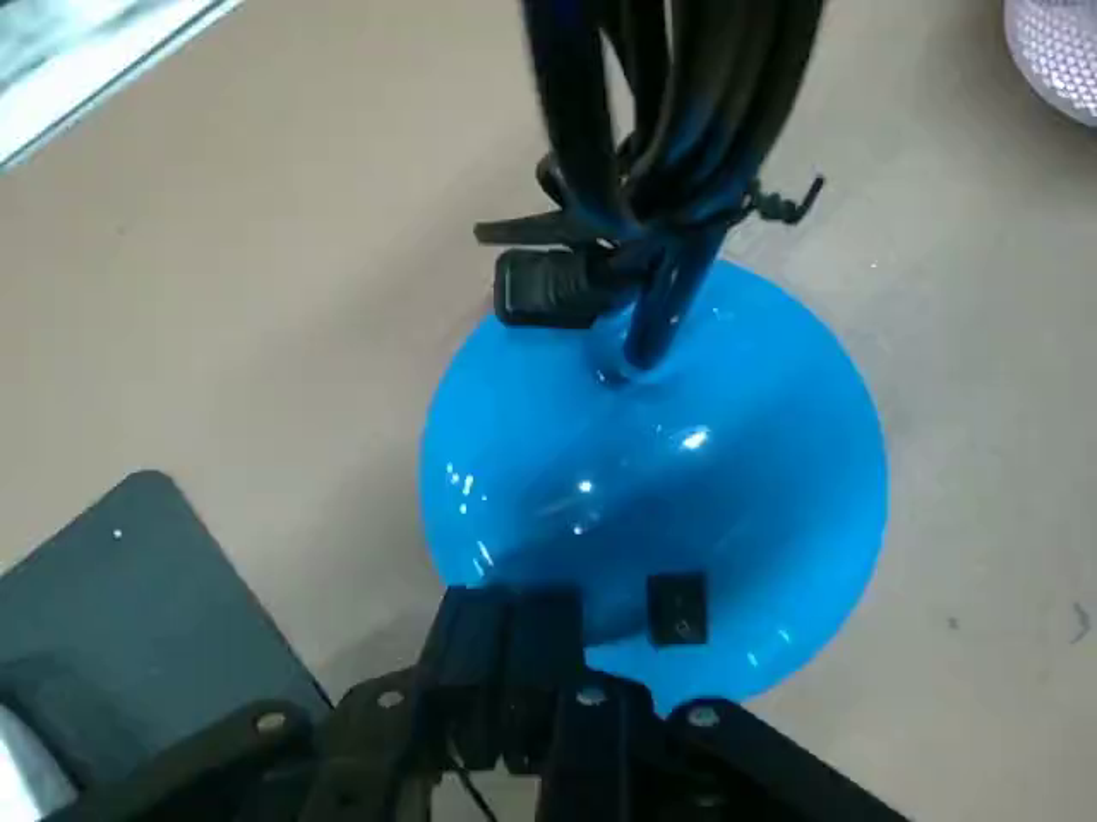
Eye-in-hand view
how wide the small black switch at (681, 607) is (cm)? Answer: It's about 1.4 centimeters across.
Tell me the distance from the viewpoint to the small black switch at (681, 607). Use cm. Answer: 16.6 centimeters or so.
